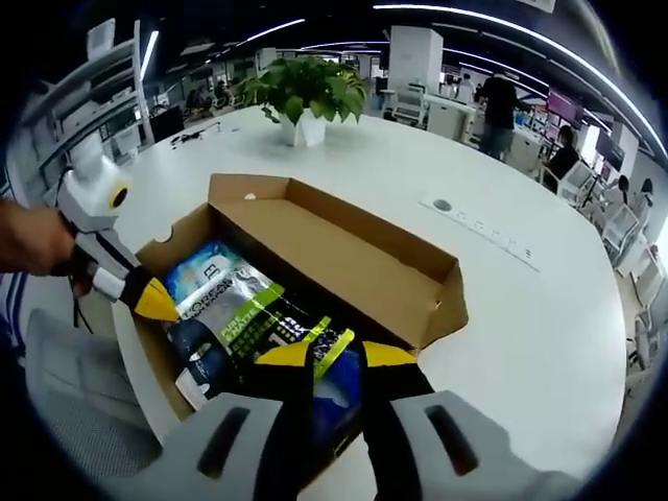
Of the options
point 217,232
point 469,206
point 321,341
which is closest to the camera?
point 321,341

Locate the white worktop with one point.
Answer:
[522, 344]

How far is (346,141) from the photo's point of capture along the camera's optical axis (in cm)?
67.0

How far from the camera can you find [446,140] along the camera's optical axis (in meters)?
0.770

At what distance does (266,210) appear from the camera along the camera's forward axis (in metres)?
0.297

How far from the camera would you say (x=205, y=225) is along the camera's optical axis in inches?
10.40

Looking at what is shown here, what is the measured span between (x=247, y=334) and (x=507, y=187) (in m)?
0.747

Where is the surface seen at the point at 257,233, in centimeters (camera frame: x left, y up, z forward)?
(8.0, 1.4, 21.7)

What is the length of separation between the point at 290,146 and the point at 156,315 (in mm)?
620

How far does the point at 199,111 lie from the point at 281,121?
6671 millimetres

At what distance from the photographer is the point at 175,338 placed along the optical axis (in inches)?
5.99

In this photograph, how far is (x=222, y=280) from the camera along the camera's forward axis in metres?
0.210

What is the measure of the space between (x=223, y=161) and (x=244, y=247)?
1.646 feet

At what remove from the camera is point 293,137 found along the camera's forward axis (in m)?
0.604

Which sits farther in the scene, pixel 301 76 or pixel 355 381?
pixel 301 76

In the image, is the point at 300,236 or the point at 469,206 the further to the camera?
the point at 469,206

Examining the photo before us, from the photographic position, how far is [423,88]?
3.716 meters

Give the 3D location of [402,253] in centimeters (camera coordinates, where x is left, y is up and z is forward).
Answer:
(-9.0, -0.9, 28.3)
